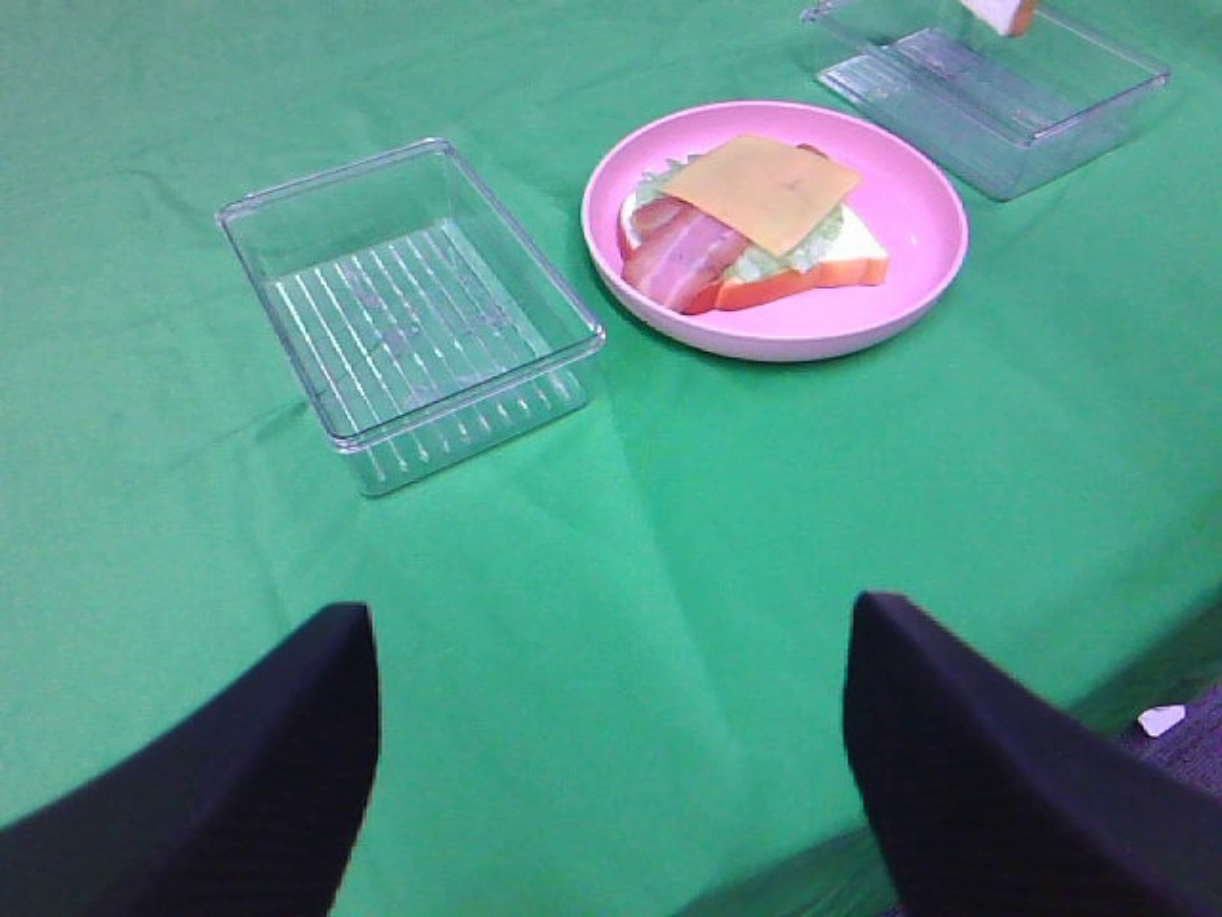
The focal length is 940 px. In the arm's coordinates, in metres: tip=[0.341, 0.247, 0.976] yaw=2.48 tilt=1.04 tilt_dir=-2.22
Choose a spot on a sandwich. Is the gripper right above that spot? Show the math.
Sandwich: pixel (745, 224)
Going straight down, the gripper lands: below the picture
Gap right in the picture ≈ 0.076 m
Gap up in the picture ≈ 0.347 m
Picture right, in the arm's axes = (cos(yaw), sin(yaw)) = (cos(2.48), sin(2.48)) = (-0.789, 0.614)
Picture up, in the arm's axes = (-sin(yaw), cos(yaw)) = (-0.614, -0.789)
Move = gap right × picture right + gap up × picture up = 0.076 × (-0.789, 0.614) + 0.347 × (-0.614, -0.789) = (-0.273, -0.227) m
Goal = tip + move = (0.341, 0.247) + (-0.273, -0.227) = (0.068, 0.020) m
Distance to move = √((-0.273)² + (-0.227)²) = 0.355 m
Lined up (within 0.02 m)? 0.355 ≥ 0.02, so no
